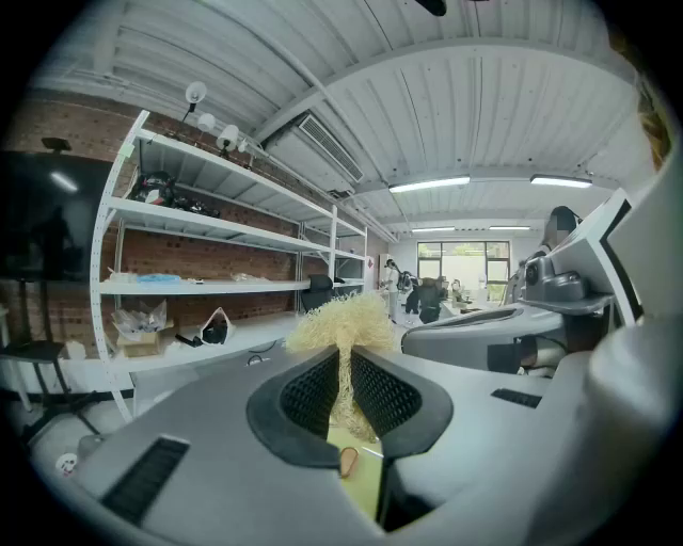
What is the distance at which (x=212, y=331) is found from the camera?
0.989 metres

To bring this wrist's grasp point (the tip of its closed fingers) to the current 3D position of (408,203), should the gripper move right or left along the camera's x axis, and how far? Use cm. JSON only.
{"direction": "right", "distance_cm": 159.4}

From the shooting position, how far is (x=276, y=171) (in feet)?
6.503

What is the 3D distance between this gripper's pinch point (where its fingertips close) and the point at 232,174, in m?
1.479

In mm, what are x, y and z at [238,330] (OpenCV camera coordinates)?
(-947, 553, 1262)

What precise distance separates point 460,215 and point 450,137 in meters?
2.662

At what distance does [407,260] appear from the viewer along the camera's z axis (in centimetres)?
591.1

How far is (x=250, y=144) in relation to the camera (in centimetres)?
142.9

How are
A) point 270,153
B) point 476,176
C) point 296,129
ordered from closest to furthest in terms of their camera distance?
point 296,129, point 270,153, point 476,176

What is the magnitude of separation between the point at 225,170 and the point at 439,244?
6.382m

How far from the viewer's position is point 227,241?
56.45 inches

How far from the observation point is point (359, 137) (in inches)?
68.78

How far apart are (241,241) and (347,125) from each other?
1.846 meters

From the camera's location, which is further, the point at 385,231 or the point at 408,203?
the point at 385,231

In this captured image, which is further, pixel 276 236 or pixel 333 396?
pixel 276 236

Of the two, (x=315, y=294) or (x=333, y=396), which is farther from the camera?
(x=315, y=294)

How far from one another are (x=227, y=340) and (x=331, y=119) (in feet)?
8.120

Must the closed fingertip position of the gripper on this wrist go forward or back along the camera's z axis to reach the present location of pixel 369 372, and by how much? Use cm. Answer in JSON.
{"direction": "back", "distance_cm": 2.6}

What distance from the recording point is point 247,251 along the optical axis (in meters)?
1.705

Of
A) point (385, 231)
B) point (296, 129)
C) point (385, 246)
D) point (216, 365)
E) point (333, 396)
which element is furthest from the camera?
point (385, 246)

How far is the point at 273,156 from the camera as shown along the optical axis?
5.714 ft

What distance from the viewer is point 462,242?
5088mm

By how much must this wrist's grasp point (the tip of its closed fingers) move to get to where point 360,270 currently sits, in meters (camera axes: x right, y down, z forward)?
(0.303, -0.032, 2.830)

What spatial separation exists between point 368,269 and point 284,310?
67.74 inches

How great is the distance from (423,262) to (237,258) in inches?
232.21

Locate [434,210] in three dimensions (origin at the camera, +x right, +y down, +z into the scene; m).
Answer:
(2.464, -1.580, 3.868)

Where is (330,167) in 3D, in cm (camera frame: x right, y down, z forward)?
(-18.0, -141.5, 203.2)
